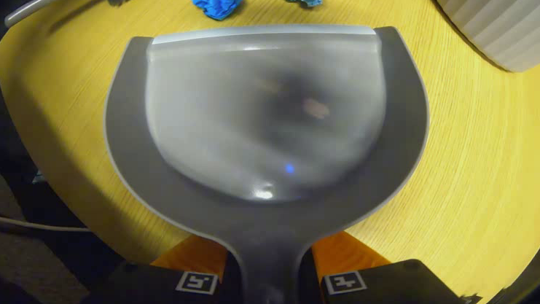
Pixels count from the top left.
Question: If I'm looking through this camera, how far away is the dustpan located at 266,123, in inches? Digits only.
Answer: 6.2

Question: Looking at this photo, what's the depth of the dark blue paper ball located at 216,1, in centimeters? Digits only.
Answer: 15.9

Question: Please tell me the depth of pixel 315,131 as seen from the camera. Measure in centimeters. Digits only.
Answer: 15.7

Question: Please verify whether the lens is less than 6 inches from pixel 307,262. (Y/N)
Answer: Y

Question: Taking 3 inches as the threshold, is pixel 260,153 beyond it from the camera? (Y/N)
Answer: Y

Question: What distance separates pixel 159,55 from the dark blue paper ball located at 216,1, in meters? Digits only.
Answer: 0.075

